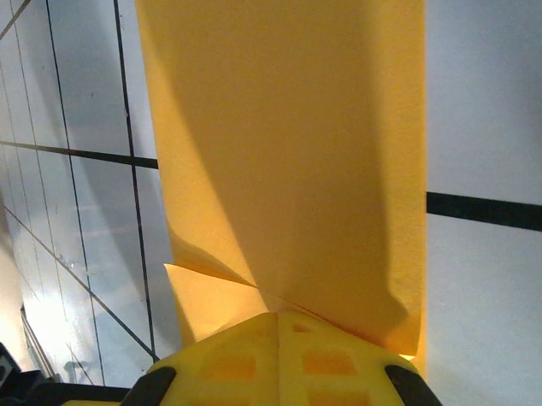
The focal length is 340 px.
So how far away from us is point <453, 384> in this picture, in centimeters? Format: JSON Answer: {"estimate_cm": 6.4}
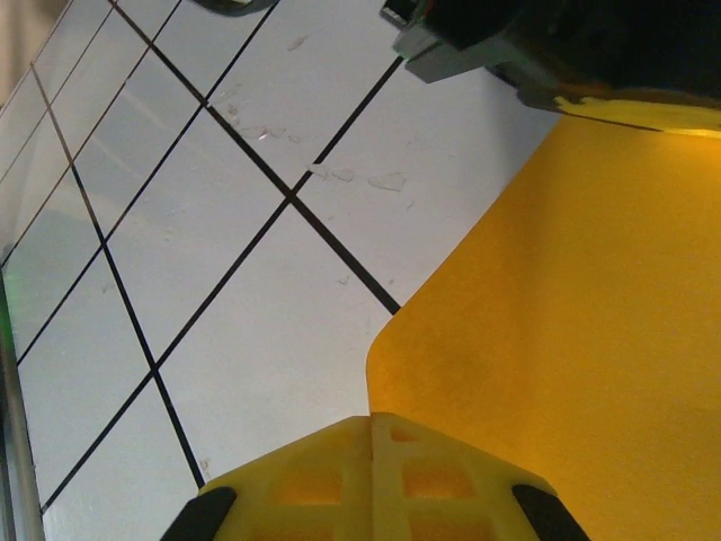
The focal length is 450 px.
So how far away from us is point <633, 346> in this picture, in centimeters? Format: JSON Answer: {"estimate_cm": 10.2}
